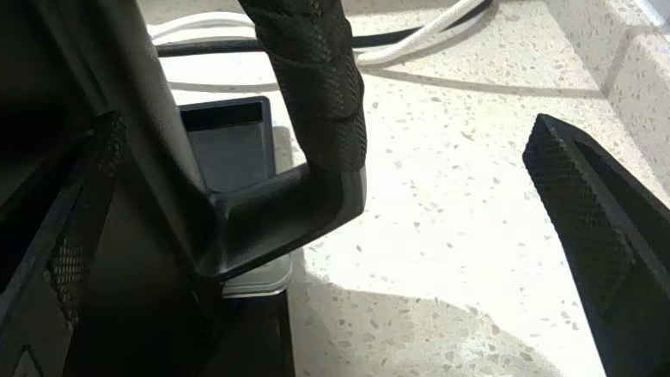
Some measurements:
distance from the handle located at (308, 39) to the spot at (587, 35) (cm): 25.8
distance from the spot at (14, 337) to the spot at (94, 39) (cm): 6.5
distance from the spot at (291, 340) to the spot at (301, 334) (cm): 0.5
distance from the spot at (315, 21) to the spot at (484, 281) (cm): 16.4
the handle located at (308, 39) depth (cm): 12.0
the spot at (291, 340) z distance from camera (cm): 23.0
